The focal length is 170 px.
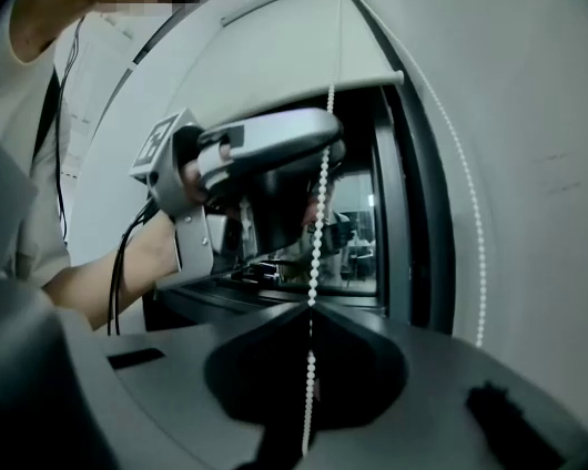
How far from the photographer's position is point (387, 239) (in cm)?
22.8

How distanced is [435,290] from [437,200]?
117 mm

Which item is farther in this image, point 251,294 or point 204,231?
point 251,294

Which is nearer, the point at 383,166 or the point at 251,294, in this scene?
the point at 383,166

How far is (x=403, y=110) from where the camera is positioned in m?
0.19

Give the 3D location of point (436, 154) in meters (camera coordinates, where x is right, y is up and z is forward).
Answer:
(0.195, 0.109, 0.166)

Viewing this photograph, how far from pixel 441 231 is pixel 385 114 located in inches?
9.03

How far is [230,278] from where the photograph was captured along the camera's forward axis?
16.36 inches

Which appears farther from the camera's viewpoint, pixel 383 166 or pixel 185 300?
pixel 185 300

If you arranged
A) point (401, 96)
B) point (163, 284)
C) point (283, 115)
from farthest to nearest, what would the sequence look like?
point (401, 96), point (163, 284), point (283, 115)

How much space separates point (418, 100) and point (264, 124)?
272mm

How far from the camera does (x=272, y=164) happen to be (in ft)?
0.37

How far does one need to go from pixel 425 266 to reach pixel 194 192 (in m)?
0.27

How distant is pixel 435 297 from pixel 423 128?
0.24m

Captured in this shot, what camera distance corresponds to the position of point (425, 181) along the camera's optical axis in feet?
0.57

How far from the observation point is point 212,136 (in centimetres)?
10.9

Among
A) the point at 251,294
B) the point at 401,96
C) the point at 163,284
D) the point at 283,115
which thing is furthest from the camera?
the point at 251,294

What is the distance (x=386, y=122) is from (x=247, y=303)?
43.2 centimetres

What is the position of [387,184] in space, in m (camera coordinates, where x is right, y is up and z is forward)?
(0.146, 0.078, 0.229)

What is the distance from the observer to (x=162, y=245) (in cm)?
13.1

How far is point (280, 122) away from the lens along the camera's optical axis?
9.9 cm

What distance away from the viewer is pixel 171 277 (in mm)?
128

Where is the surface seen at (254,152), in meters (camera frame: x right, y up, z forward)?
(-0.027, 0.055, 0.103)
